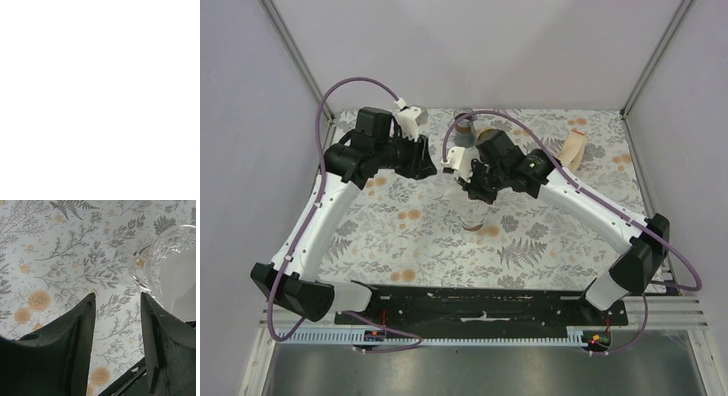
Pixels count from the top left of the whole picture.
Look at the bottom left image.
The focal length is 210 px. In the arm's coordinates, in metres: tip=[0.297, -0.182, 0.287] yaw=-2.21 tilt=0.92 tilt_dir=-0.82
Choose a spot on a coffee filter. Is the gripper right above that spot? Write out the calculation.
Coffee filter: pixel (193, 283)
Going straight down, the gripper lands at: (86, 284)
Error right in the image ≈ 0.091 m
Error up in the image ≈ 0.009 m
Image right, in the arm's axes = (cos(yaw), sin(yaw)) = (cos(-2.21), sin(-2.21)) = (-0.597, -0.803)
Image up, in the arm's axes = (-sin(yaw), cos(yaw)) = (0.803, -0.597)
Move = error right × image right + error up × image up = 0.091 × (-0.597, -0.803) + 0.009 × (0.803, -0.597) = (-0.047, -0.078) m
New position = tip + move = (0.297, -0.182) + (-0.047, -0.078) = (0.250, -0.260) m
Distance to move = √((-0.047)² + (-0.078)²) = 0.091 m
Lined up (within 0.02 m)? 0.091 ≥ 0.02, so no
